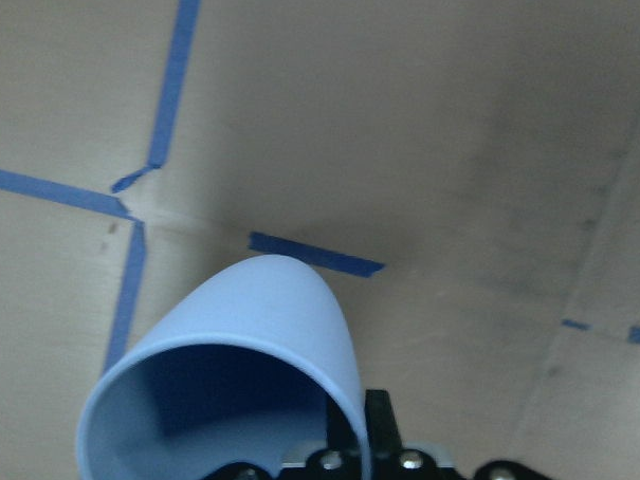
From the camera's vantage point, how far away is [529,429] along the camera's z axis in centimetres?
28.9

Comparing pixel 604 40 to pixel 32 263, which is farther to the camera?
pixel 32 263

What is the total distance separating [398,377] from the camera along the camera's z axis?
0.922 ft

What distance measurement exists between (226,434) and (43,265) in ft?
0.48

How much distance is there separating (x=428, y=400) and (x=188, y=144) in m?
0.20

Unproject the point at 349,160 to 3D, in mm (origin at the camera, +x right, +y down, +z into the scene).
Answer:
(15, -42, 254)

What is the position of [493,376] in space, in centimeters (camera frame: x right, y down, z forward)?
(10.0, 7.9, 28.2)

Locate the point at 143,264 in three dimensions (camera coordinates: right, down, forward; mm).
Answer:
(-95, 13, 265)

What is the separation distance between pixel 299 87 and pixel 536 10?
0.12 meters

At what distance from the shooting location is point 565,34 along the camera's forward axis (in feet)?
0.79

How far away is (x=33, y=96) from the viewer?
0.805ft

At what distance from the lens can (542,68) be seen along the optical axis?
0.803 ft

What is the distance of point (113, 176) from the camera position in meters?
0.26

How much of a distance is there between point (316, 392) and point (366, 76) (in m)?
0.15

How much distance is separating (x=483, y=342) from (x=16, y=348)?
26.2 cm

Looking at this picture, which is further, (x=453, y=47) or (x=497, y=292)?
(x=497, y=292)

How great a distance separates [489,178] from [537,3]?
0.09m

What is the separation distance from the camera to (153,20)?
238mm

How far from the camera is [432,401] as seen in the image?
28.5 cm

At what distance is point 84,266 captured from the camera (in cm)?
26.5
